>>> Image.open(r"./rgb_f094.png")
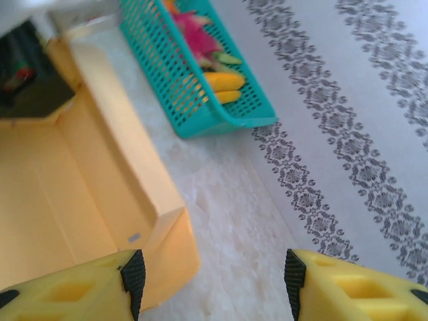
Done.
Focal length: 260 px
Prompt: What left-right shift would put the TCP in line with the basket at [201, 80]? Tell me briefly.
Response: For the basket at [201, 80]: 1.7 cm to the left.

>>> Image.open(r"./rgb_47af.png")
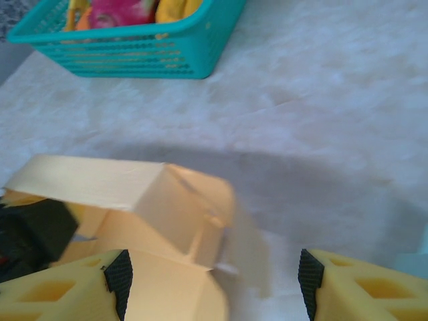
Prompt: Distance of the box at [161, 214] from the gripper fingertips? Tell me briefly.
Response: 6.8 cm away.

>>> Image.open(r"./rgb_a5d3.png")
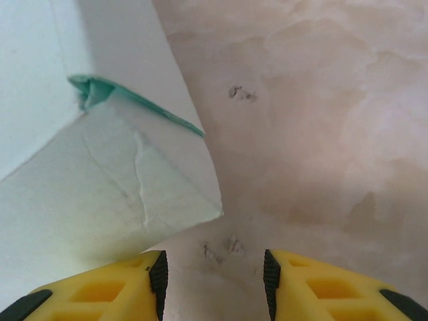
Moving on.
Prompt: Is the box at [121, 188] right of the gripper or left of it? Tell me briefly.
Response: Left, judging by the image.

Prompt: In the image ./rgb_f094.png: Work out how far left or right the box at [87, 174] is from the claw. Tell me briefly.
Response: Close to 11.8 cm to the left.

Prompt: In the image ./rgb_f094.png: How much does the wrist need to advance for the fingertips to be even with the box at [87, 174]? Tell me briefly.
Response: Roughly 14.6 cm ahead of the tips.

